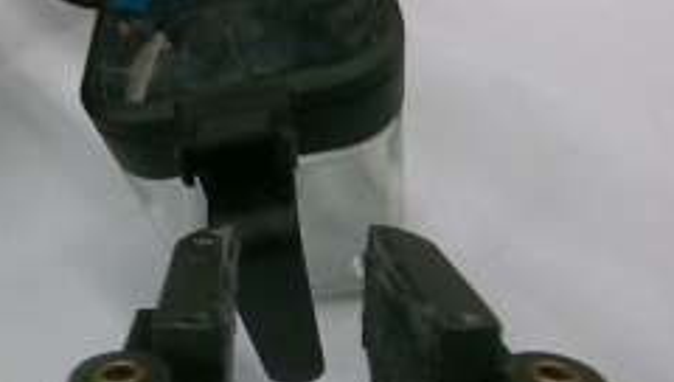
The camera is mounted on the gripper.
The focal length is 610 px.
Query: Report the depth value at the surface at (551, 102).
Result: 23.5 centimeters.
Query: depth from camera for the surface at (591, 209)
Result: 20.3 centimeters.
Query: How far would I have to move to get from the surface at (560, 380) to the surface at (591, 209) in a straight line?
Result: 14.3 centimeters.
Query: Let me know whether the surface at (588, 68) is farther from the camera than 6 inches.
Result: Yes.
